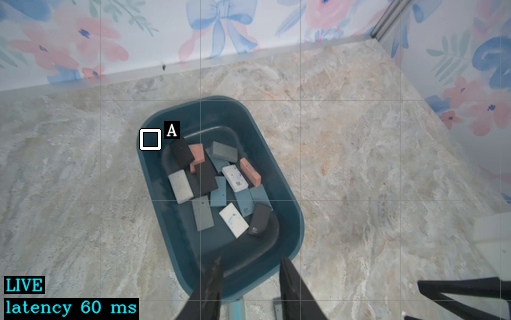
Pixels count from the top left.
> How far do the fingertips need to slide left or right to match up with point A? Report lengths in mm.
left 144 mm
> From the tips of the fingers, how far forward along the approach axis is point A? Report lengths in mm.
~181 mm
